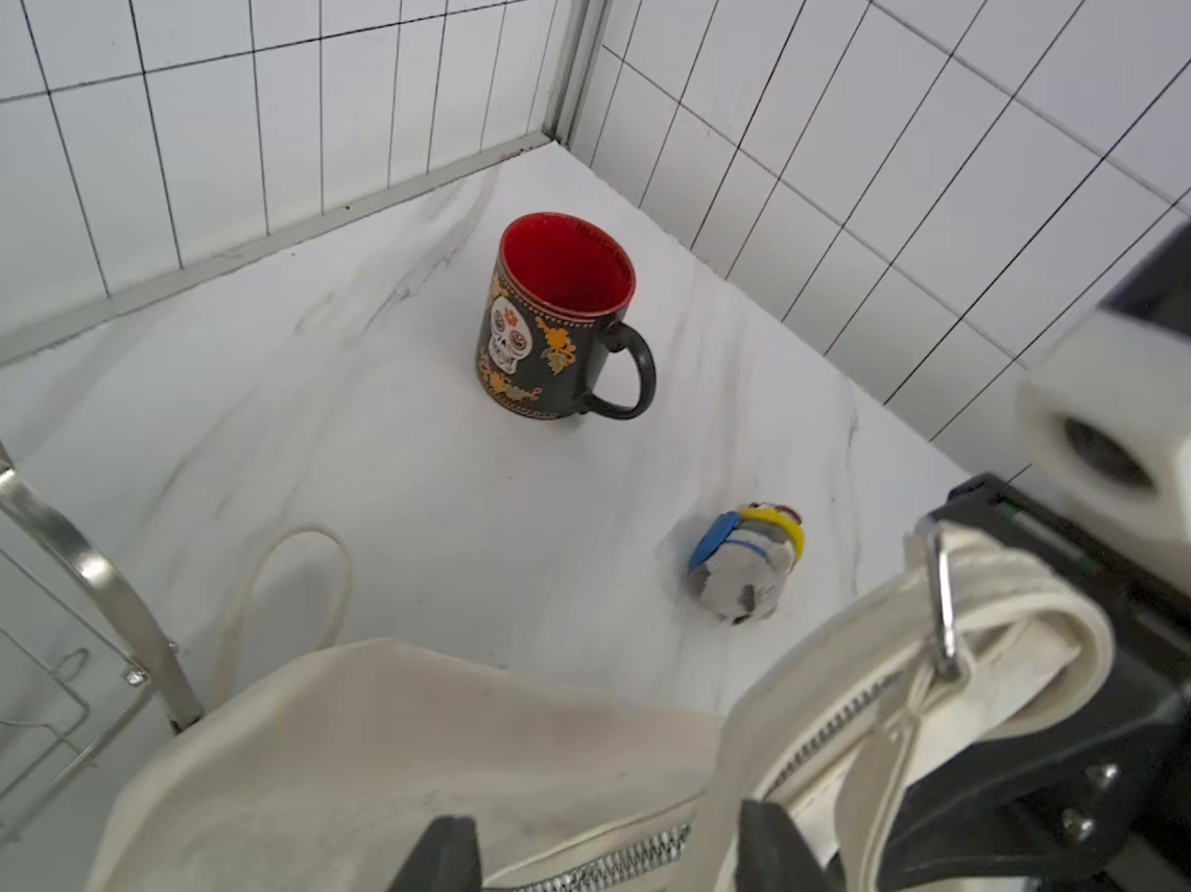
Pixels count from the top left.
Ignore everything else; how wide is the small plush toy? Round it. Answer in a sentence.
A grasp on the small plush toy requires a jaw opening of about 6 cm.

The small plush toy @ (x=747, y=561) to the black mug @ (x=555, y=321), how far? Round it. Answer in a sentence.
The actual distance between the small plush toy and the black mug is close to 20 cm.

